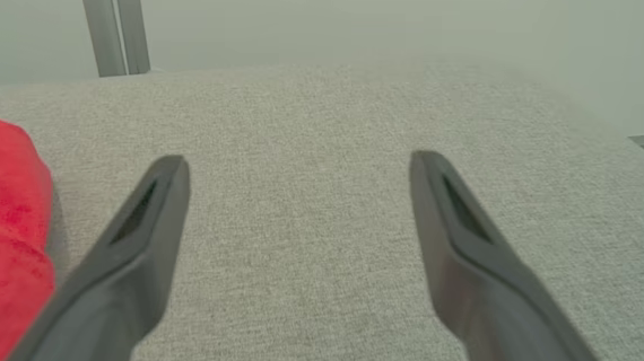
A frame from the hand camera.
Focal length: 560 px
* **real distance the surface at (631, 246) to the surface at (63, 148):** 14 in
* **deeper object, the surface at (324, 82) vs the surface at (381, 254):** The surface at (324, 82)
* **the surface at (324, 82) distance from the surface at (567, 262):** 9 in
